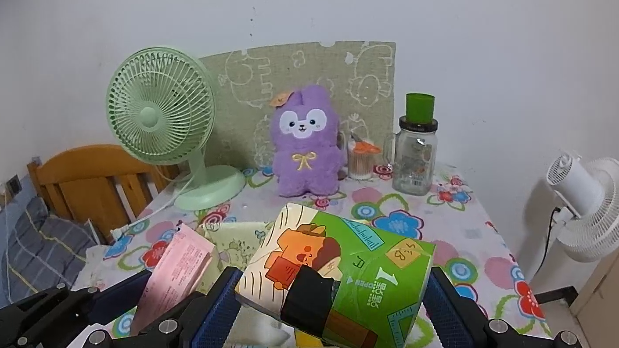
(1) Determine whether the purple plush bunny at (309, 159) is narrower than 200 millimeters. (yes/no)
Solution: Yes
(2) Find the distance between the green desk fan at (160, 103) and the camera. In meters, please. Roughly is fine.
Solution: The green desk fan at (160, 103) sits about 0.34 meters away.
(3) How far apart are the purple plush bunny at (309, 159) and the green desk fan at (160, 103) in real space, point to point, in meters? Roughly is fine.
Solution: 0.28 meters or so.
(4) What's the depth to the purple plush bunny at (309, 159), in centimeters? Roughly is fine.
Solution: 49 centimeters, roughly.
